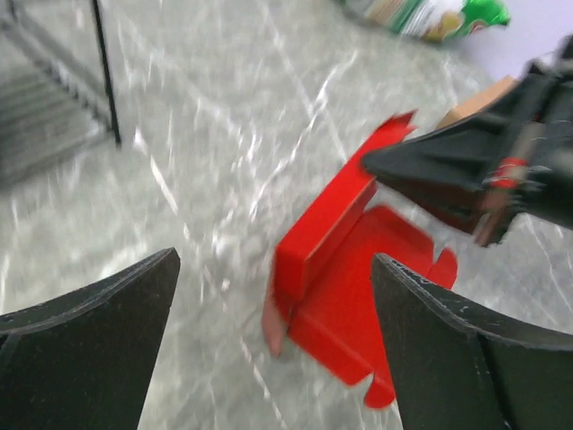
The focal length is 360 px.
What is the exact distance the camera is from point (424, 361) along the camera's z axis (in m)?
0.091

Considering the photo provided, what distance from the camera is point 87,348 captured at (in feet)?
0.276

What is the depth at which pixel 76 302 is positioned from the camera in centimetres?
9.0

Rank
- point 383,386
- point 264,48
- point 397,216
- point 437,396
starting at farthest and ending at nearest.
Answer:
1. point 264,48
2. point 397,216
3. point 383,386
4. point 437,396

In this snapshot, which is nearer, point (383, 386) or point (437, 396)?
point (437, 396)

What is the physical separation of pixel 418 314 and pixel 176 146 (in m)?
0.298

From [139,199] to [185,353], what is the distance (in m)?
0.133

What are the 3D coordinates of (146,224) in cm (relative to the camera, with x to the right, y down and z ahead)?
(-11.3, 0.8, 28.8)

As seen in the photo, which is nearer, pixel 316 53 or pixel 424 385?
pixel 424 385

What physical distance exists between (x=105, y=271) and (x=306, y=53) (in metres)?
0.389

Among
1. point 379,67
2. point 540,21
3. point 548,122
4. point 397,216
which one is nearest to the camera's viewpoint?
point 548,122

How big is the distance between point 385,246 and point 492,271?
0.138 metres

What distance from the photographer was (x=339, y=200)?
0.743 feet

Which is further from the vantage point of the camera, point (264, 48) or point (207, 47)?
point (264, 48)

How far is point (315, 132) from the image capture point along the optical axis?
1.337 feet

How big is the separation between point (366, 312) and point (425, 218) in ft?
0.485

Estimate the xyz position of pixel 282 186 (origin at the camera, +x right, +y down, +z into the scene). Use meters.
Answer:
(-0.004, -0.028, 0.350)

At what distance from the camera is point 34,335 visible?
0.066 meters

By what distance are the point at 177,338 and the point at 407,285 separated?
193 mm

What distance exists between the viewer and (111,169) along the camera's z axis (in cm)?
30.7

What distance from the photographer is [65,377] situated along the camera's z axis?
0.076 m

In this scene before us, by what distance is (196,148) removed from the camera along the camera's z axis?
0.346m

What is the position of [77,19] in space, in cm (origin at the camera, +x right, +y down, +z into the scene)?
(-23.6, -22.1, 40.1)
